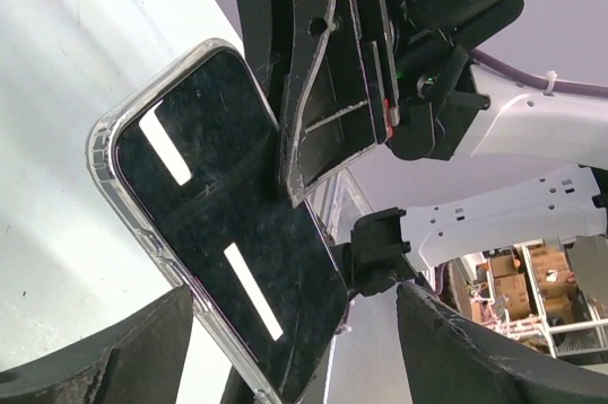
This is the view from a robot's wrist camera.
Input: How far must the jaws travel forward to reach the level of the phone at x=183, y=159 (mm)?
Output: 30 millimeters
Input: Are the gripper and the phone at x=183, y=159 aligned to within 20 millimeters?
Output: no
